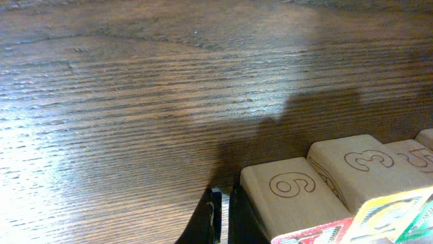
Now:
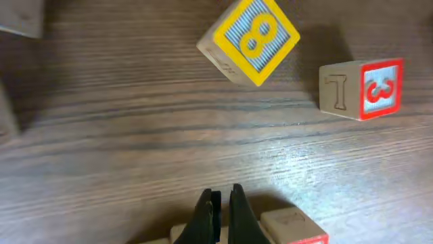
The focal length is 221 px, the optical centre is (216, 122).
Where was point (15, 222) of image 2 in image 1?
[108, 123]
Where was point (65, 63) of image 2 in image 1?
out of view
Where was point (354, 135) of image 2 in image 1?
out of view
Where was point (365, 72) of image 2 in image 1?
out of view
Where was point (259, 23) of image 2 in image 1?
out of view
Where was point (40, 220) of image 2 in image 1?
[143, 123]
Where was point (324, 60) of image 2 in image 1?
out of view
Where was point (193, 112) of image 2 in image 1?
out of view
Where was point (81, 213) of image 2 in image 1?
[202, 116]
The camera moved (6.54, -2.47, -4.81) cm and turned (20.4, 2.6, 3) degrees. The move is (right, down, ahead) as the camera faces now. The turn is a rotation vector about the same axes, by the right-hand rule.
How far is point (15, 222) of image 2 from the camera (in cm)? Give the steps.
In image 1: (108, 123)
Lens distortion: small
With the camera's turn undone = (108, 123) rotated by (-20.4, -2.6, -3) degrees = (89, 213)
Disparity in x = 89 - 15 = 74 px
Pixels from centre = 89 - 216 = -127 px
Depth = (focal length · move right - pixels from centre · move ahead) / disparity = (221 · 6.54 - (-127) · (-4.81)) / 74 = (1445.34 - 610.87) / 74 = 834.47 / 74 = 11.3 cm
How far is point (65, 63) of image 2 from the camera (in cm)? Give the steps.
In image 1: out of view, so can't triangulate
Depth ≈ 10.1 cm
